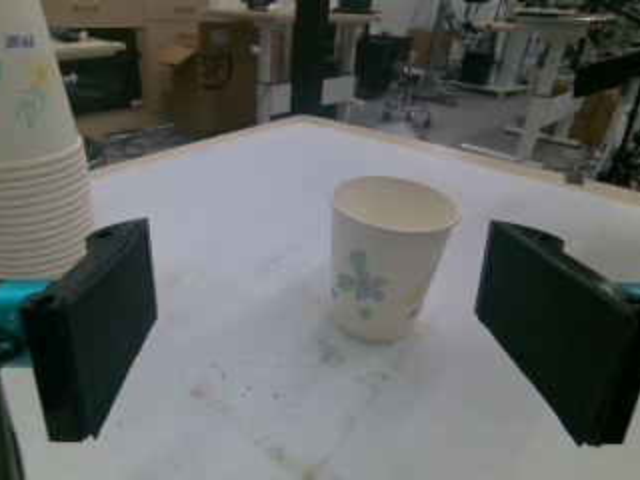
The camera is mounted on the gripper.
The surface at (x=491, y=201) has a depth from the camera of 47.3 cm.
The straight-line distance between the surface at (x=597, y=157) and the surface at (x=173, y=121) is 273.4 cm.
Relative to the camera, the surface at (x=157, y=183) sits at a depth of 43.9 cm.
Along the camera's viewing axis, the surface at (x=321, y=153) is 56.6 cm out.
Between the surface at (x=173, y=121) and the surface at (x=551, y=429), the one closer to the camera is the surface at (x=551, y=429).
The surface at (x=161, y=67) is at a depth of 270.2 cm.
